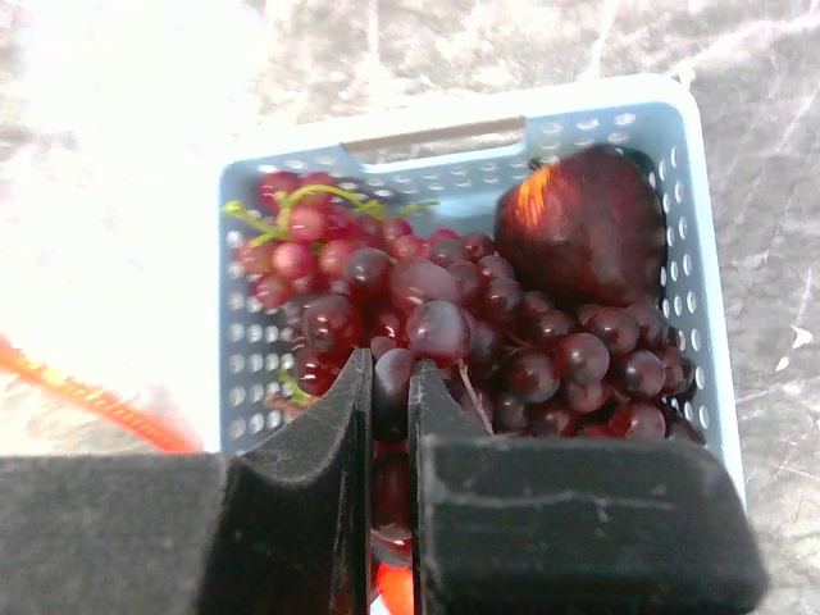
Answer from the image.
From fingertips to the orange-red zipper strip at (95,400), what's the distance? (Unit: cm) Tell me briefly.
I estimate 28.5 cm.
